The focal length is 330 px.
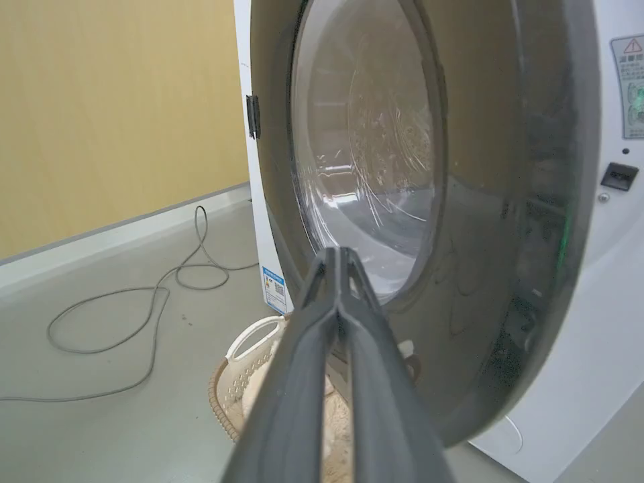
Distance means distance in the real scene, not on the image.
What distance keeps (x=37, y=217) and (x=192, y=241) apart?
410 mm

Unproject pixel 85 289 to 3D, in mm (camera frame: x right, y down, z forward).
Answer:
(-635, 129, 886)

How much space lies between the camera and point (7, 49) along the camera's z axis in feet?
2.307

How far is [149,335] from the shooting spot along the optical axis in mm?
759

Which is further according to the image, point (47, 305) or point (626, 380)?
point (47, 305)

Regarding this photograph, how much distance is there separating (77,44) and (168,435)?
91.4 cm

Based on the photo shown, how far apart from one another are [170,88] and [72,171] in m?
0.363

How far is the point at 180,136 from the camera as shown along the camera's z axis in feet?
3.497

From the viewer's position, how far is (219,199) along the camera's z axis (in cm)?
126.7

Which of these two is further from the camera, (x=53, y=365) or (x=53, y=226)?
(x=53, y=226)

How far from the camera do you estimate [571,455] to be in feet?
1.337

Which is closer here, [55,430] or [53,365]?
[55,430]

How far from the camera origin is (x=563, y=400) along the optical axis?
1.249ft

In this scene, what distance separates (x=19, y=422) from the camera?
0.571 m

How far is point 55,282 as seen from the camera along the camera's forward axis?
2.998ft

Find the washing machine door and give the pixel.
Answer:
(473,200)

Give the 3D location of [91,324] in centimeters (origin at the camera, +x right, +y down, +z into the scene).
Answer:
(-54.7, 19.7, 78.2)

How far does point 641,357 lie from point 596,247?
0.393 ft
